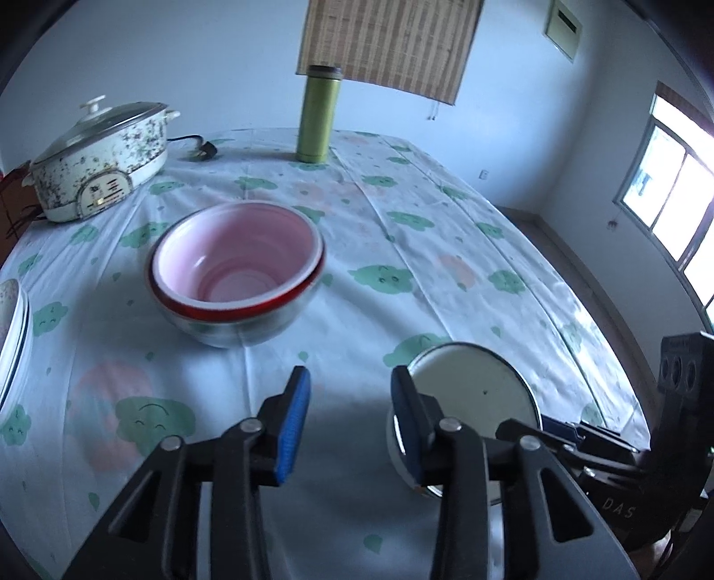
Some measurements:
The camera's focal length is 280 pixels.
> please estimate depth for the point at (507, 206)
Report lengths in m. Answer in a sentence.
The point at (507, 206) appears at a camera distance of 2.442 m.
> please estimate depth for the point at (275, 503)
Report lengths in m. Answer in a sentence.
The point at (275, 503) appears at a camera distance of 0.124 m.
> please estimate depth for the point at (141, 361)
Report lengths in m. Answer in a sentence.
The point at (141, 361) appears at a camera distance of 0.160 m.
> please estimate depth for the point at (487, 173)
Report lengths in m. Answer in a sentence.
The point at (487, 173) appears at a camera distance of 2.085 m.
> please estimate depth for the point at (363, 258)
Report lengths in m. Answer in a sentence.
The point at (363, 258) appears at a camera distance of 0.283 m.
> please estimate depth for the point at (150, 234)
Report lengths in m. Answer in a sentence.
The point at (150, 234) appears at a camera distance of 0.249 m.
